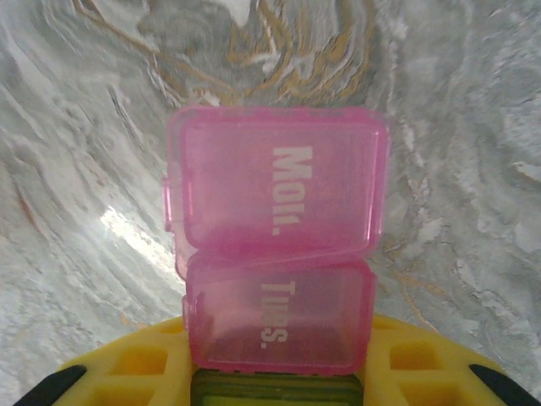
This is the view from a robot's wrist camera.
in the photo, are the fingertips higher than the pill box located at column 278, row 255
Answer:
No.
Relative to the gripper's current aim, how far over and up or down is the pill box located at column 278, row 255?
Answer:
Right by 0 cm; up by 3 cm.
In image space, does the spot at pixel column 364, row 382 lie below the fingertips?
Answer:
Yes.
